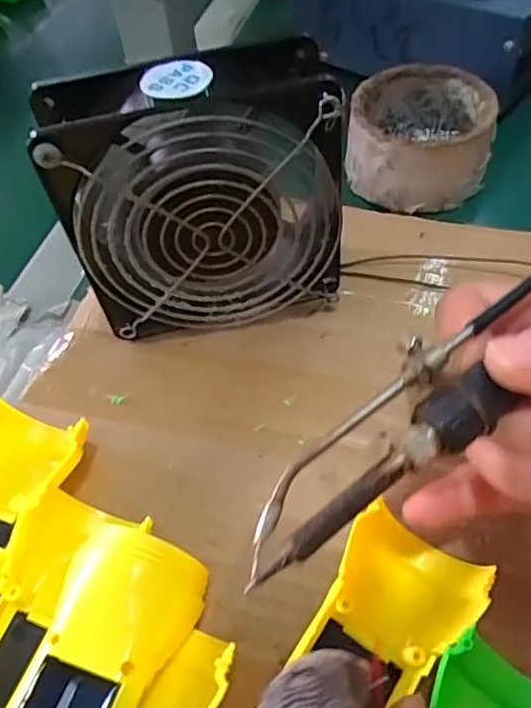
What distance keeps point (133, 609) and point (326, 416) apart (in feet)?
0.40

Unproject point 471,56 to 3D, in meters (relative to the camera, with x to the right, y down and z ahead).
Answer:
(0.135, -0.194, 0.395)

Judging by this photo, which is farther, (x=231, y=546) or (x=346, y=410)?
(x=346, y=410)

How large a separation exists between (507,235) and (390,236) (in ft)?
0.22

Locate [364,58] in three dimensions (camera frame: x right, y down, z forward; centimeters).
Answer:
(7.5, -22.3, 45.9)

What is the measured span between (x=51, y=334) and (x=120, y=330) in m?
0.05

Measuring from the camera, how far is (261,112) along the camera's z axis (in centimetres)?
23.7

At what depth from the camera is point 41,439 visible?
0.28 meters

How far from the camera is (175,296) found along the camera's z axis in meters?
0.29

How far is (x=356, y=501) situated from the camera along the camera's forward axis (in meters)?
0.17

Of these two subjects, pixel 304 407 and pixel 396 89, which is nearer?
pixel 304 407

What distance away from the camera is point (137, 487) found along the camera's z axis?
0.876 feet

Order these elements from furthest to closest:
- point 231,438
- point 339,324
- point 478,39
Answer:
point 478,39 > point 339,324 > point 231,438

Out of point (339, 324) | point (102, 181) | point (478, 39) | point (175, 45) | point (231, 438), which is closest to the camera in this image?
point (102, 181)

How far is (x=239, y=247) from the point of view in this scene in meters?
0.27

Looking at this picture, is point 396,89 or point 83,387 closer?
point 83,387

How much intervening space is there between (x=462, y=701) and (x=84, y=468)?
0.18 meters

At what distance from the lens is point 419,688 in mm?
194

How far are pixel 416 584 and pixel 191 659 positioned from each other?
0.290 ft

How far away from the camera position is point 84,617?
0.20 metres

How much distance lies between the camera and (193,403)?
0.954 feet

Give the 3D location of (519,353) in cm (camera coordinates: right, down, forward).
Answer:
(7.5, 0.0, 17.7)

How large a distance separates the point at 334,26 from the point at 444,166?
7.54 inches
